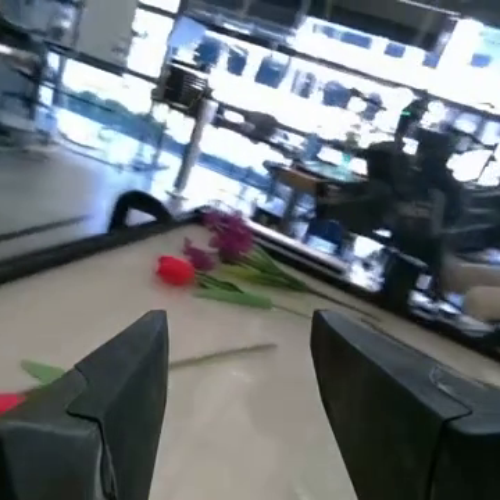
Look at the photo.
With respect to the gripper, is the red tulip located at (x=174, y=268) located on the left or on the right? left
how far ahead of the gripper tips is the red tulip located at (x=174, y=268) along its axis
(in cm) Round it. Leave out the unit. 42
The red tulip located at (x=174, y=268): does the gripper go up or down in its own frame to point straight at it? down
